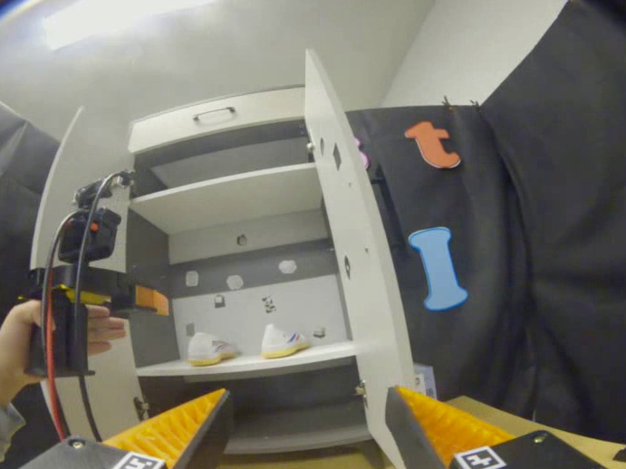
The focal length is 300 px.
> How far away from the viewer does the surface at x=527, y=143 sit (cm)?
about 90.0 centimeters
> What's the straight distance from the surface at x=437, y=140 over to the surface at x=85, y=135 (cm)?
about 121.1 centimeters
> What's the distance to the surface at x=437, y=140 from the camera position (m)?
about 1.105 meters
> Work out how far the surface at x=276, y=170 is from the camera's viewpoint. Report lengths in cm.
about 68.9 centimeters
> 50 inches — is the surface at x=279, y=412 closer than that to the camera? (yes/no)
yes
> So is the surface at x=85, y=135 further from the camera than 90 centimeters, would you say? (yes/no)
no
